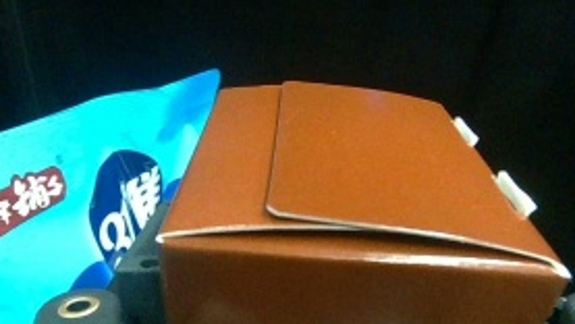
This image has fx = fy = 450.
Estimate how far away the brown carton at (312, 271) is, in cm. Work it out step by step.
Physical size ≈ 5.6 cm
Edges: (162, 271), (565, 271)
Size in pixels = 565 - 162 = 403 px
Depth = focal length * physical size / size in pixels = 450 * 5.6 / 403 = 6.3 cm
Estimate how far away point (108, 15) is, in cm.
116.8
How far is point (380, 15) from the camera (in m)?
0.954
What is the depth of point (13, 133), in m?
0.135
